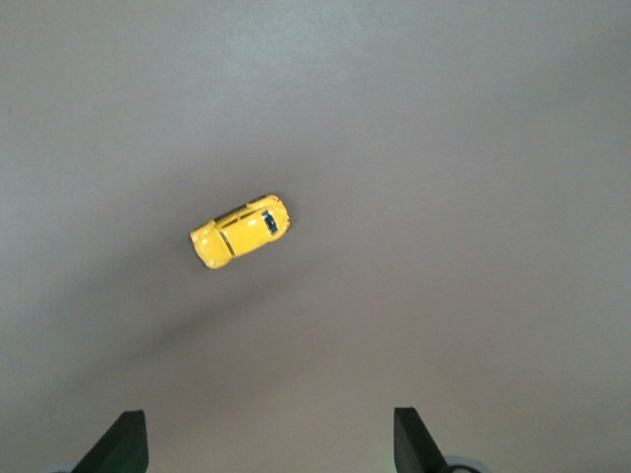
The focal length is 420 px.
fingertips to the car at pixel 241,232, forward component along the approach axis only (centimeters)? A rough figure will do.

It's 28 centimeters.

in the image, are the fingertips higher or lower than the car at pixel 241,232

In the image, the fingertips appear lower than the car at pixel 241,232.

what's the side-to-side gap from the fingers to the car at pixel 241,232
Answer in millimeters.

Just about 47 millimeters to the left.

